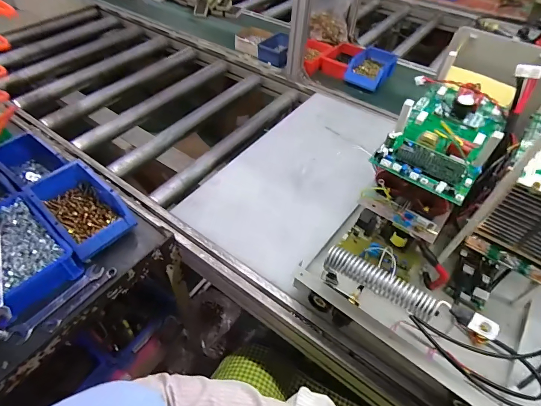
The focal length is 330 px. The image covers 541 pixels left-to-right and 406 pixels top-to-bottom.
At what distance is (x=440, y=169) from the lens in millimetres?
428

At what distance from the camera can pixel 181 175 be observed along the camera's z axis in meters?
0.746

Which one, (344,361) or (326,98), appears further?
(326,98)

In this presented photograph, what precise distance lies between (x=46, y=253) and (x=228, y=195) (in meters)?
0.351

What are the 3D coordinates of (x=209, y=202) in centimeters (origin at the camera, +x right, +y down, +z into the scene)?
(-13.3, -0.2, 71.1)

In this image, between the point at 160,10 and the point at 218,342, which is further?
the point at 160,10

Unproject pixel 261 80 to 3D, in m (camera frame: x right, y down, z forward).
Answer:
(-0.030, -0.390, 1.056)

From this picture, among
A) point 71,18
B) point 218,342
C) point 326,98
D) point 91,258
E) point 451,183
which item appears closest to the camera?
point 451,183

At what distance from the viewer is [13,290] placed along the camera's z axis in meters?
0.472

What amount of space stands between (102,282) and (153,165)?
25.49 inches

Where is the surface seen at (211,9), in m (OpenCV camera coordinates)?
(-0.229, -0.739, 1.259)

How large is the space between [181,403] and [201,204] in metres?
0.425

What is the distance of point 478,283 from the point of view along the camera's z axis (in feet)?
1.874

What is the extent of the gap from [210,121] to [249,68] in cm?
40.9

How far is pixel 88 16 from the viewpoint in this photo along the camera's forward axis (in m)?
1.246

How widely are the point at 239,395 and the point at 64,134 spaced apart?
88.0 centimetres

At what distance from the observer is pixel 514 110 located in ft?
1.563

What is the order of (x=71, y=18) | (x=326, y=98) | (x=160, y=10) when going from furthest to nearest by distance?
1. (x=160, y=10)
2. (x=71, y=18)
3. (x=326, y=98)

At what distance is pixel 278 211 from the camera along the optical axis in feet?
2.401

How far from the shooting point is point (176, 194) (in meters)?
0.748

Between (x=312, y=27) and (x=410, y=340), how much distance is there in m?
0.960

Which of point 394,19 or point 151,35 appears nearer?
point 151,35

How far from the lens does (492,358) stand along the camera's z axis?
499mm
